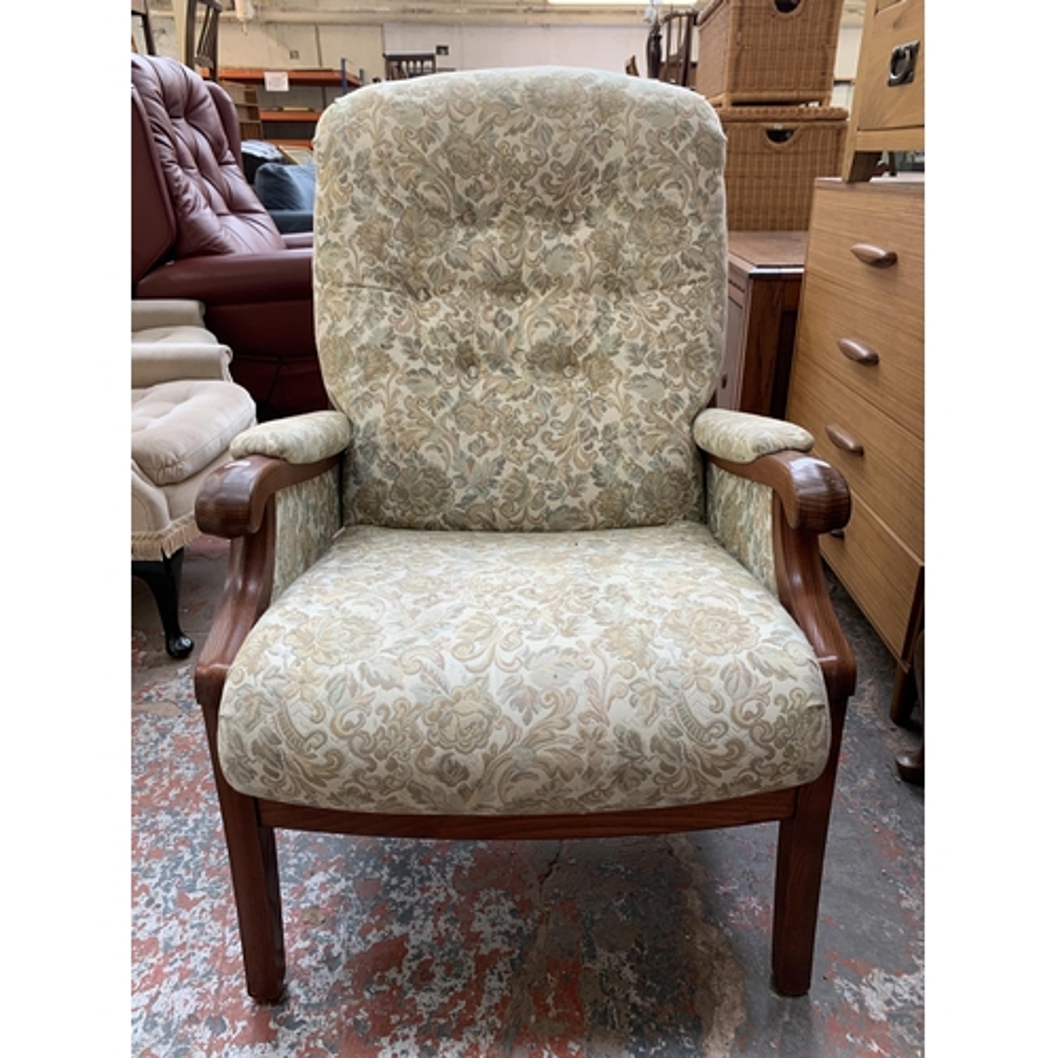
distance camera the wooden chair frame seen at 786,807
a. 1615 mm
b. 2633 mm
c. 4291 mm
d. 991 mm
-> d. 991 mm
Kindly provide the distance between the wooden chair frame seen at 786,807 and the armchair front leg seen at 233,621.
a. 540 mm
b. 1756 mm
c. 299 mm
d. 974 mm
-> a. 540 mm
The armchair seat cushion seen at 523,676 — how long is it?
a. 921 mm
b. 290 mm
c. 517 mm
-> c. 517 mm
